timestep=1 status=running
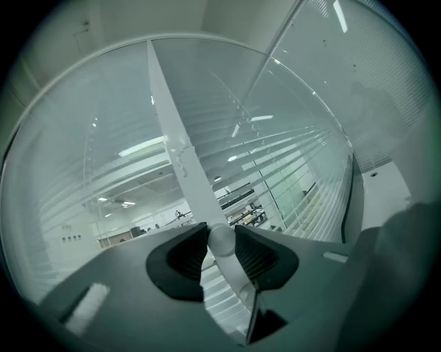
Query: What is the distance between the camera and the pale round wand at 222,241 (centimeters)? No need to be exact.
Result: About 10cm
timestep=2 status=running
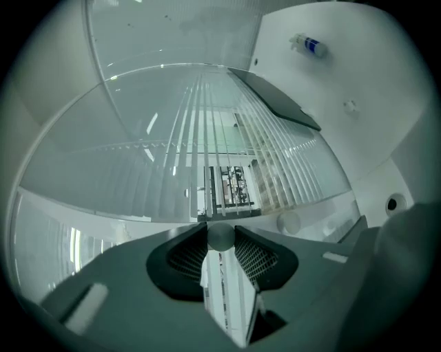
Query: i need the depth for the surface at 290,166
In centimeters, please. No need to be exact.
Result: About 20cm
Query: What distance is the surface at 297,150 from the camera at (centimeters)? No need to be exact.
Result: About 23cm
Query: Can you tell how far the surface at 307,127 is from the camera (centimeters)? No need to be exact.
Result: About 28cm
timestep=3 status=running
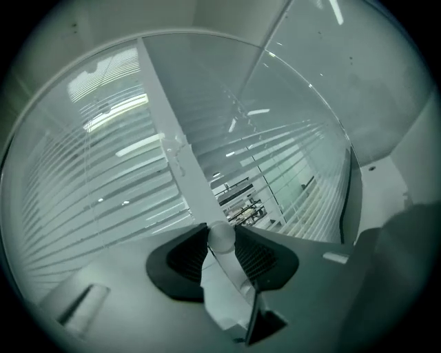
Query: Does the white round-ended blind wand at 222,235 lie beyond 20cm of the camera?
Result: No
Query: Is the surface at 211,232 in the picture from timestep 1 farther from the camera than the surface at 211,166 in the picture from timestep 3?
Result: No
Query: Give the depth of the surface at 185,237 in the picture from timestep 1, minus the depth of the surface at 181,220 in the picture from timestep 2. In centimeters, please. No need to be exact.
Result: -6cm
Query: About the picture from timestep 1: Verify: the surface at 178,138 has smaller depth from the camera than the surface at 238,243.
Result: No
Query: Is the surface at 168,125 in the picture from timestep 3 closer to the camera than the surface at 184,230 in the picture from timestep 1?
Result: No
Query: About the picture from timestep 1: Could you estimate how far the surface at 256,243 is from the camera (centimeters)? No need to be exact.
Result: About 7cm
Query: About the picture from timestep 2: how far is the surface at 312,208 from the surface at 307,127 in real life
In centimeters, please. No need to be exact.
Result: About 29cm
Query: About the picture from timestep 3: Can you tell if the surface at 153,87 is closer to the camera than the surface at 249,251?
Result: No
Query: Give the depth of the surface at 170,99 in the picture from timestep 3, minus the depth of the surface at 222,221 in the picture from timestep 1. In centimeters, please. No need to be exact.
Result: 8cm
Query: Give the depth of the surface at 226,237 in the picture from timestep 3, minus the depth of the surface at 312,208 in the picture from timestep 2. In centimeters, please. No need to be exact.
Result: -5cm
